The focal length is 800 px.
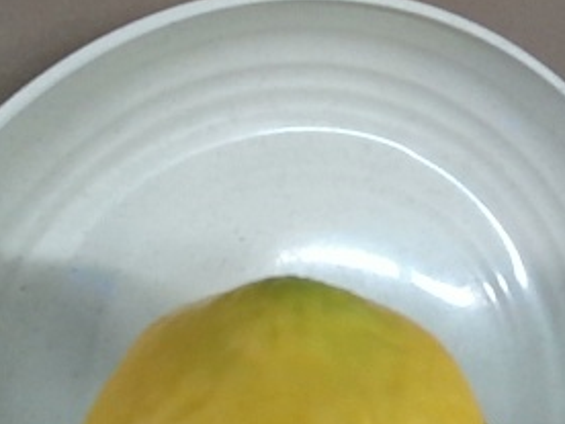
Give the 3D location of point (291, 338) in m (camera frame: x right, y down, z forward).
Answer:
(0.001, 0.017, 0.108)

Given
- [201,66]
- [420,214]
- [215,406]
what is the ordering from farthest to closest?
[420,214], [201,66], [215,406]

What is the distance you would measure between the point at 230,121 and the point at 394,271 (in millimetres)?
54

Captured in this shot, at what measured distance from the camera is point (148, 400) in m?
0.107

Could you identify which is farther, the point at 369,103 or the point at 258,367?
the point at 369,103

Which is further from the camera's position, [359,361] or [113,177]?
[113,177]

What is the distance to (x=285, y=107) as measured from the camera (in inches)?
7.13

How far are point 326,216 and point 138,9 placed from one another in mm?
65

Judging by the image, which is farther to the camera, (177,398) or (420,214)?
(420,214)

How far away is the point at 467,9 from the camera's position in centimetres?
20.8

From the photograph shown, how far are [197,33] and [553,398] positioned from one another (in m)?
0.128

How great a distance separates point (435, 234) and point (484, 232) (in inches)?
0.52

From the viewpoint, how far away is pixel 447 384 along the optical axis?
116mm

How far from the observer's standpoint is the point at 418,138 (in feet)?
0.627

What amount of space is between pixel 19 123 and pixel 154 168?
0.030 meters

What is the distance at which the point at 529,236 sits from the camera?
0.651 feet

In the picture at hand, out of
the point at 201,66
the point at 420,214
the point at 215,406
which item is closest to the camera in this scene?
the point at 215,406

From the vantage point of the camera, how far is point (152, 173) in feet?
0.572

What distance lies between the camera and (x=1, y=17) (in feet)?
0.587

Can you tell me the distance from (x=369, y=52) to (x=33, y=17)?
76mm

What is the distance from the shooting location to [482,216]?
0.646 feet

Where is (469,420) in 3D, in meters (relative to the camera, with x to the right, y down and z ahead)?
(0.027, 0.030, 0.115)

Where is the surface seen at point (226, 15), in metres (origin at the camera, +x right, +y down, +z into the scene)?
(-0.012, -0.041, 0.166)
